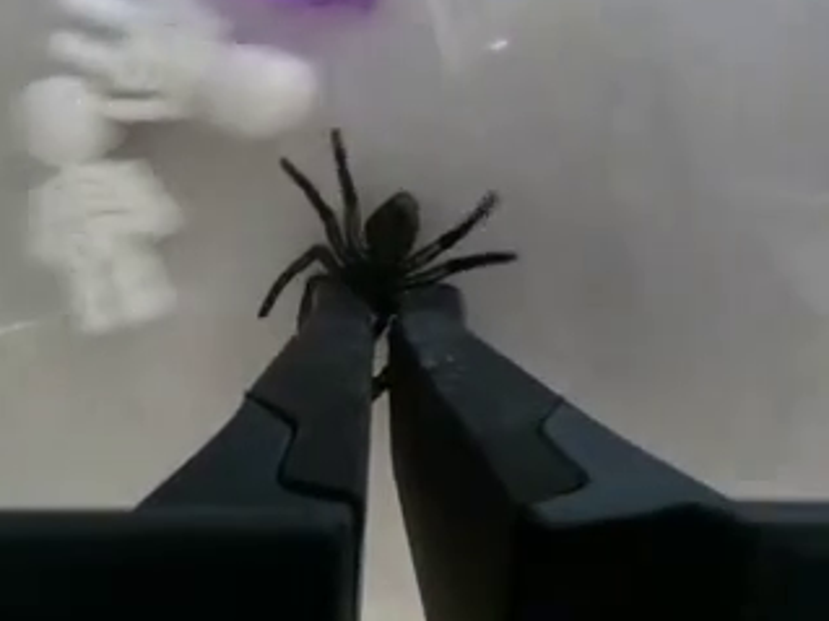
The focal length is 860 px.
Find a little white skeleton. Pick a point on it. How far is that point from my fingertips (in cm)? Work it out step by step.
Where the fingertips would meet: pixel (400, 344), depth ≈ 10.9 cm
Little white skeleton: pixel (102, 209), depth ≈ 11.4 cm
Ahead = object depth − fingertip depth = 11.4 − 10.9 = 0.5 cm
Right of the fingertips ≈ -3.9 cm
Down from the fingertips ≈ -1.7 cm
Distance = √(ahead² + right² + down²) = √(0.5² + (-3.9)² + (-1.7)²) = 4.3 cm
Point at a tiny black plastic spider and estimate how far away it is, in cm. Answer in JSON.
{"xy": [367, 255], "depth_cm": 11.0}
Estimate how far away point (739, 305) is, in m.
0.098
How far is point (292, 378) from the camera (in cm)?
8.0
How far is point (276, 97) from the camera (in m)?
0.106
